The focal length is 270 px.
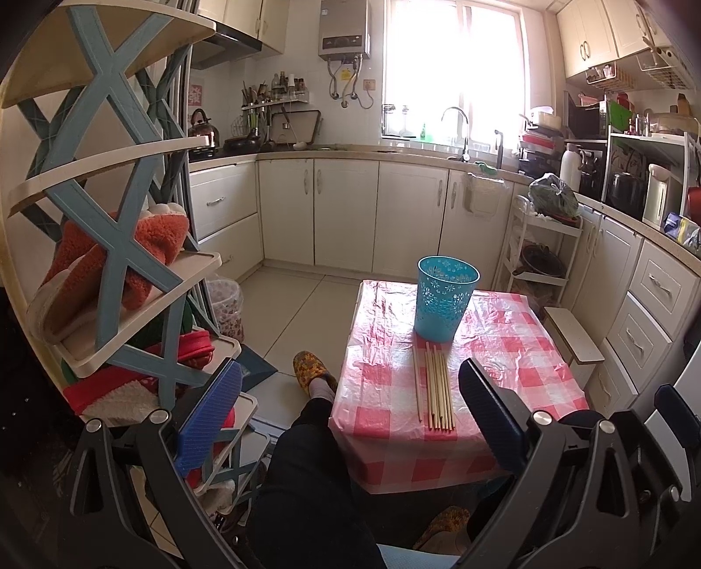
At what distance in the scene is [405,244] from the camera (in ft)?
4.938

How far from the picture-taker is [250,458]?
2.073 feet

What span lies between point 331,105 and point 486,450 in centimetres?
211.4

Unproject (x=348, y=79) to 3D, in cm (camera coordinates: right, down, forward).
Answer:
(-0.5, -149.5, 154.6)

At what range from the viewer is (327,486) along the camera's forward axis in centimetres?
31.7

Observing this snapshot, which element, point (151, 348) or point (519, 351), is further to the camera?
point (519, 351)

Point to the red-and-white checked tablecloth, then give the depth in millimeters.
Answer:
[517,350], 532 millimeters

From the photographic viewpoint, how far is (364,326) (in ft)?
1.986

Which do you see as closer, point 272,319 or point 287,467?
point 287,467

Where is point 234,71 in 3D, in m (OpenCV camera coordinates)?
(-0.914, -1.707, 1.509)

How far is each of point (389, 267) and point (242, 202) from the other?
3.132 ft

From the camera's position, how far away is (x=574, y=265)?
1.036 metres

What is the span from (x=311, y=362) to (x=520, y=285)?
1087mm

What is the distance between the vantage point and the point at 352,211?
149.4 cm

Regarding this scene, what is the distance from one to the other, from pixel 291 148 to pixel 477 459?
1.969m

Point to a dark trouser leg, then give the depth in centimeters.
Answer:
[306, 481], 31.2 centimeters

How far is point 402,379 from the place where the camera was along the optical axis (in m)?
0.473

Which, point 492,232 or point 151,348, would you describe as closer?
point 151,348

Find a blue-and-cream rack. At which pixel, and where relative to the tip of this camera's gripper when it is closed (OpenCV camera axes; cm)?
(122, 244), offset (-20.7, -7.1, 5.0)

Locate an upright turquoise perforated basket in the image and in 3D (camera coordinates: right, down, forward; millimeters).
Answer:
[445,301], at (191, 34, 511)

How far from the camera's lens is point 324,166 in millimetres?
1405
